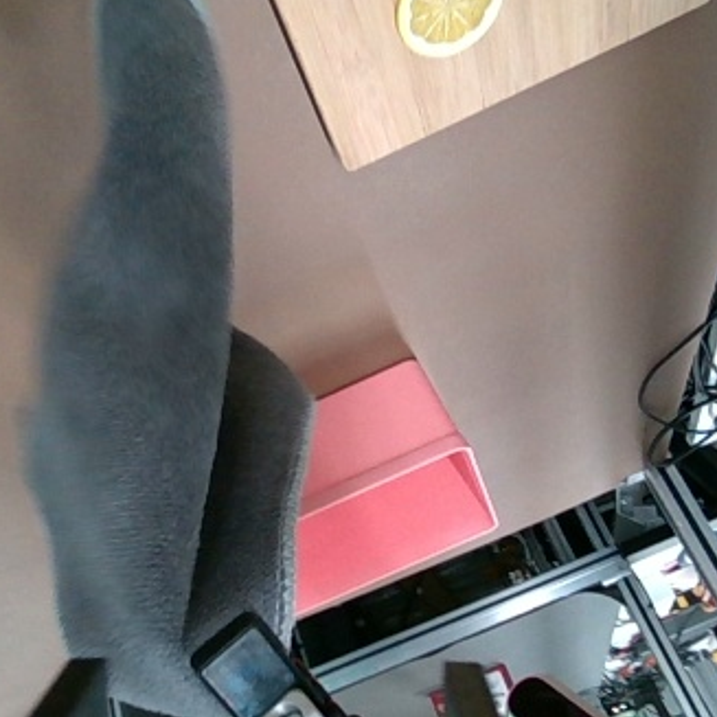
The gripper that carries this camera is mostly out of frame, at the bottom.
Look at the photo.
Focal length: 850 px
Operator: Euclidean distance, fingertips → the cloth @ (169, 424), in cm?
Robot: Estimated at 12.1 cm.
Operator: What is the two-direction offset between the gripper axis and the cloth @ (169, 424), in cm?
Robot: It's 4.0 cm to the left and 3.8 cm up.
